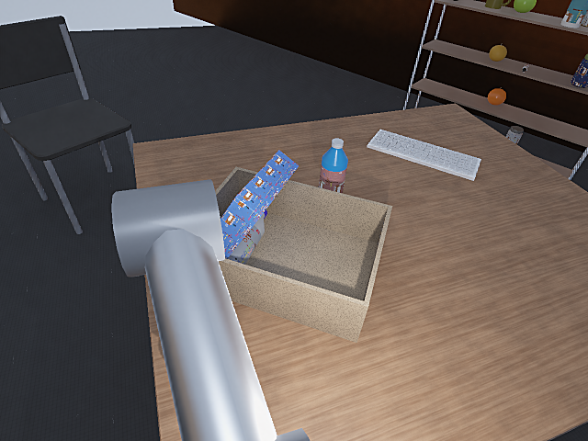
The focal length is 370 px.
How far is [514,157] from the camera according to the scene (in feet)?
4.260

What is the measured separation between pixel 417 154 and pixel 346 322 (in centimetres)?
74.5

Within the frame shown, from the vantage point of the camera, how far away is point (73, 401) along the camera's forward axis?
1.285 meters

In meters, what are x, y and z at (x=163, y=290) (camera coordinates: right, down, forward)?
(-0.111, 0.060, 0.317)

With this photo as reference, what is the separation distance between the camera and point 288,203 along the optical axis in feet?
3.153

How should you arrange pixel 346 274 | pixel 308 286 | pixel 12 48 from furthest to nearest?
pixel 12 48, pixel 346 274, pixel 308 286

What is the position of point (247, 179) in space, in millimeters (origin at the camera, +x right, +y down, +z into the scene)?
(-119, -104, 957)

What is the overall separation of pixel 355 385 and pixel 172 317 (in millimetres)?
478

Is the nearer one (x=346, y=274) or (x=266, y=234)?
(x=346, y=274)

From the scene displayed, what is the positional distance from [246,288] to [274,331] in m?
0.100

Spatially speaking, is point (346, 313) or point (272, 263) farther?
point (272, 263)

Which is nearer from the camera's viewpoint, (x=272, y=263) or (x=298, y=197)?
(x=272, y=263)

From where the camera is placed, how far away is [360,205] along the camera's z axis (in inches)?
34.99

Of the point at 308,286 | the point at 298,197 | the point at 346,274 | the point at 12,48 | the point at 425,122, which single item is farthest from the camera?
the point at 12,48

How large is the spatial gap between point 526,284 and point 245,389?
830mm

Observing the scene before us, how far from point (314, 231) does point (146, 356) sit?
906 millimetres

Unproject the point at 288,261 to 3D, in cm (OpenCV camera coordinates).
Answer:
(-1.4, 9.6, 88.2)

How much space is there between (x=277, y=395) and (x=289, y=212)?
462mm

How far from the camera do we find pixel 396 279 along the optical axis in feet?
2.827

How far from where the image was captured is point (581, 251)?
3.169 feet

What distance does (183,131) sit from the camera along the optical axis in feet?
8.784

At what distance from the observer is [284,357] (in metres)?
0.705

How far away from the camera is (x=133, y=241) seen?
33.7 centimetres
